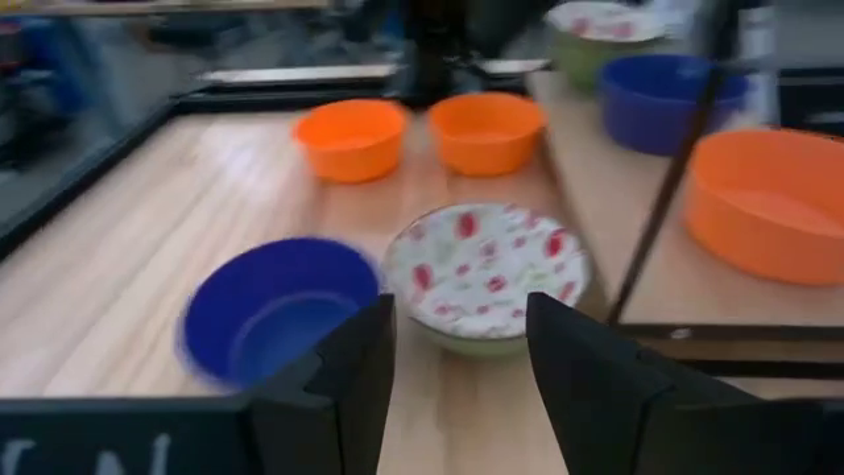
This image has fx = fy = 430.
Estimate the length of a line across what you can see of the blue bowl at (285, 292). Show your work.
True size: about 11.4 cm
Opposite edges: (193, 362), (346, 247)
Size in pixels = sqrt((346 - 193)^2 + (362 - 247)^2) = 191 px
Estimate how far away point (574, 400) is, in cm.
8.1
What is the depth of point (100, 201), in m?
0.438
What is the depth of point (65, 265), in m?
0.360
